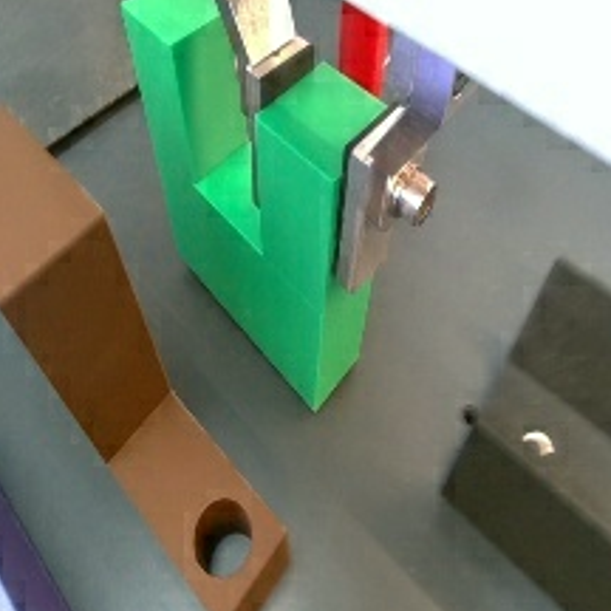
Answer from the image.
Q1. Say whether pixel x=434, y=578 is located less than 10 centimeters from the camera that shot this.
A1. No

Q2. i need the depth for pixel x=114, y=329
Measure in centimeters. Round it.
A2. Looks like 13 centimeters.

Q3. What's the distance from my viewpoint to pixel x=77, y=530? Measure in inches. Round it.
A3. About 7 inches.

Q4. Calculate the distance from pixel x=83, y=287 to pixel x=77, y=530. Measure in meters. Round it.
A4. Looks like 0.10 meters.

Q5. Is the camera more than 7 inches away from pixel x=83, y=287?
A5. No

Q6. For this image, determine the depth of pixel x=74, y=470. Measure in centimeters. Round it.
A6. 18 centimeters from the camera.

